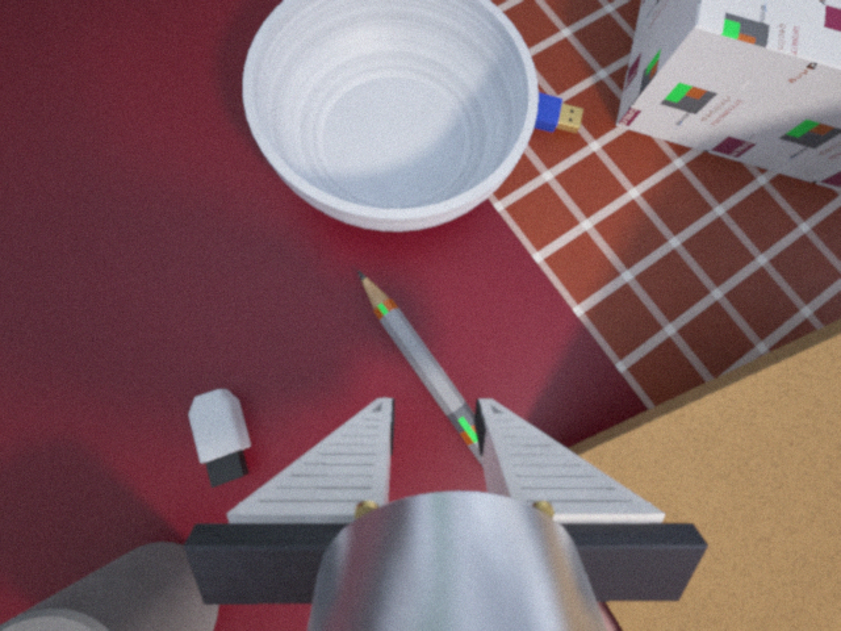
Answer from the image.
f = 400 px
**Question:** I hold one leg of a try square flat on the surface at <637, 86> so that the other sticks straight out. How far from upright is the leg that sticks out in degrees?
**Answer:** 90

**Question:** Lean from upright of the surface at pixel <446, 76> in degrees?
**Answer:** 54

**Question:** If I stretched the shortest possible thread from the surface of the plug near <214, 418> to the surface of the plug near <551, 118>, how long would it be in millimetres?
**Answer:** 196

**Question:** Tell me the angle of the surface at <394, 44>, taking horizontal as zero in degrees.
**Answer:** 43

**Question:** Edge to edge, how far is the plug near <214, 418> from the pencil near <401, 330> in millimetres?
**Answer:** 70

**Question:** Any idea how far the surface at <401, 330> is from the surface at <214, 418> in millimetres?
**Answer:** 84

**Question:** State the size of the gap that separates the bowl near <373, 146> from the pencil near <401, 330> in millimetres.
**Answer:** 21

